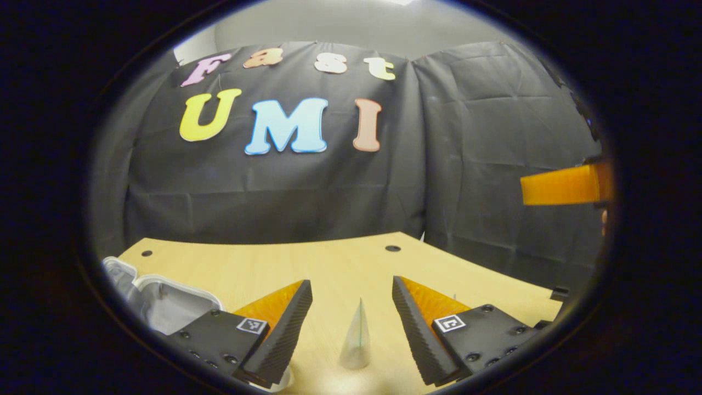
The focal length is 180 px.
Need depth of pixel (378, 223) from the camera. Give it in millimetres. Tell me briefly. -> Maybe 919 mm.
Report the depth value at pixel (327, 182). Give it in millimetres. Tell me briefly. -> I'd say 887 mm.
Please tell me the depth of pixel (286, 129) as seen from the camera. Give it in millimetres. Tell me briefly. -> Looks like 796 mm.
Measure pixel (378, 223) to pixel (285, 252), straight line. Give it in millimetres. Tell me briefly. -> 535 mm
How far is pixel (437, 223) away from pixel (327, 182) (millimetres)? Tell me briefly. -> roughly 622 mm
